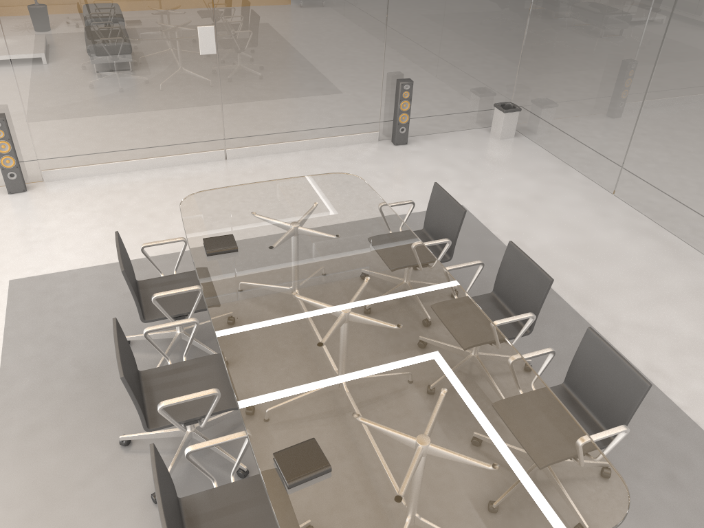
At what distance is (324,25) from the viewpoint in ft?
19.3

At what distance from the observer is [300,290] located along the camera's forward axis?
3319 mm

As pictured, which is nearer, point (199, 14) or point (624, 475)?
point (624, 475)

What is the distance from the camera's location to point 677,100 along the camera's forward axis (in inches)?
202

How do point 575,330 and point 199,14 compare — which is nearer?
point 575,330

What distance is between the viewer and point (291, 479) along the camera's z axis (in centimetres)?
230

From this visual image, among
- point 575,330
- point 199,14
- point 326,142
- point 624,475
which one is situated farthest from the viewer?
point 326,142

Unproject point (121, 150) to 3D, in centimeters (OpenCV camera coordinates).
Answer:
(-220, -109, 582)

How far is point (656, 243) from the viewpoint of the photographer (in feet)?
17.3

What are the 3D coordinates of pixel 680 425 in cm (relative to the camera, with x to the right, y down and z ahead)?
(193, 95, 358)

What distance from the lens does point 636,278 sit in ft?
15.8

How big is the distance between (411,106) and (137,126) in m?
2.90

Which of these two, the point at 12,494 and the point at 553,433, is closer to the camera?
the point at 553,433

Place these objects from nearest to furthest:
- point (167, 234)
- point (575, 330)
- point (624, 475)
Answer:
point (624, 475) < point (575, 330) < point (167, 234)

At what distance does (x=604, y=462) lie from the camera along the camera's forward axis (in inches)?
97.1

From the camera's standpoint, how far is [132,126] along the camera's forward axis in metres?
5.73

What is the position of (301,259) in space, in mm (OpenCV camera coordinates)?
(-295, -26, 3564)

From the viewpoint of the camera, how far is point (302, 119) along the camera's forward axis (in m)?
6.34

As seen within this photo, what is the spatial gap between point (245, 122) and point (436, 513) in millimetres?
4736

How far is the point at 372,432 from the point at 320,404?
27 cm

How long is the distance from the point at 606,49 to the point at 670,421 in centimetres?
368

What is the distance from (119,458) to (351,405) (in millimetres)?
1419

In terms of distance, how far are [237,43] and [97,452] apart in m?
3.91
